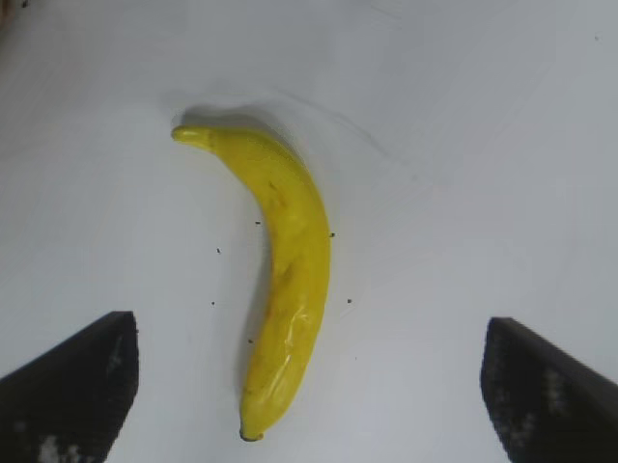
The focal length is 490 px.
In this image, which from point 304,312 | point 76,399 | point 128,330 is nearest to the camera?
point 76,399

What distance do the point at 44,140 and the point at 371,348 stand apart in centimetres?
23.9

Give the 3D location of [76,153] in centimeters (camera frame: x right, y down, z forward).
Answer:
(-14.2, -4.0, 30.0)

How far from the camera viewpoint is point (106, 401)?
0.10m

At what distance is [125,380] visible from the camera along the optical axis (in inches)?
4.44

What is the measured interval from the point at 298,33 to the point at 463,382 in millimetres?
248

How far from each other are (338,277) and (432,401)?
0.10 metres

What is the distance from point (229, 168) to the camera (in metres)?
0.29

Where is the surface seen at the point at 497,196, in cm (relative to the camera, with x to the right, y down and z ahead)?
(12.0, -1.6, 32.2)

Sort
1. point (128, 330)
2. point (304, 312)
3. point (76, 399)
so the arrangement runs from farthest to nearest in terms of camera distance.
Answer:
point (304, 312), point (128, 330), point (76, 399)

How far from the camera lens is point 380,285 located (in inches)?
12.57

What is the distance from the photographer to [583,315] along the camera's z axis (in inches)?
13.14

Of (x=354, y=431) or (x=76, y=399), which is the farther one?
(x=354, y=431)

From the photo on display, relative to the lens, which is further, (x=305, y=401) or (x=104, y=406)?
(x=305, y=401)

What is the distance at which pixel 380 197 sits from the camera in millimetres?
315

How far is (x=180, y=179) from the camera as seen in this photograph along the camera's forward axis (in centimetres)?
30.5

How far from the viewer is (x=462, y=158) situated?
0.32m

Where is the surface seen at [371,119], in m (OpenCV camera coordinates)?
(0.037, -0.064, 0.312)

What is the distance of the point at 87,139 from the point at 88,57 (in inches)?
1.91

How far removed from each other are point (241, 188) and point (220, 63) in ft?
0.25

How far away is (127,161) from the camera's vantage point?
0.30 m

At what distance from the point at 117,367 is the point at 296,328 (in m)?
0.18
